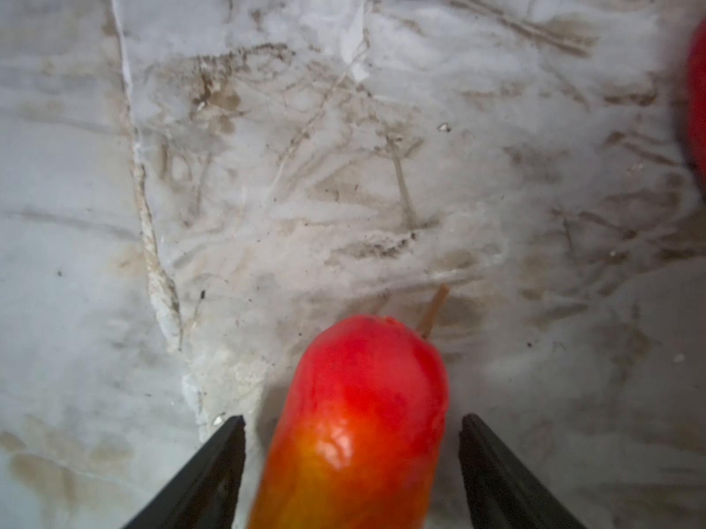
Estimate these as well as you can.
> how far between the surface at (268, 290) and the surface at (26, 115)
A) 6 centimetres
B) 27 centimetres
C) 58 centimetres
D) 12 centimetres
D) 12 centimetres
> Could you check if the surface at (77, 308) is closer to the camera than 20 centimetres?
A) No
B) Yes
B) Yes
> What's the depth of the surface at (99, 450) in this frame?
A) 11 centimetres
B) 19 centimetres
A) 11 centimetres
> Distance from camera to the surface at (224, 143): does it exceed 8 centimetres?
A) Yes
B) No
A) Yes
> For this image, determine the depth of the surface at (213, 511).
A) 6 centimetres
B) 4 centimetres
A) 6 centimetres
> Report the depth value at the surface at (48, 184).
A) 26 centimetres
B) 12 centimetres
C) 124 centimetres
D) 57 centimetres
B) 12 centimetres
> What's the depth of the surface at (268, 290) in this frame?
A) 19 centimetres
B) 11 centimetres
B) 11 centimetres
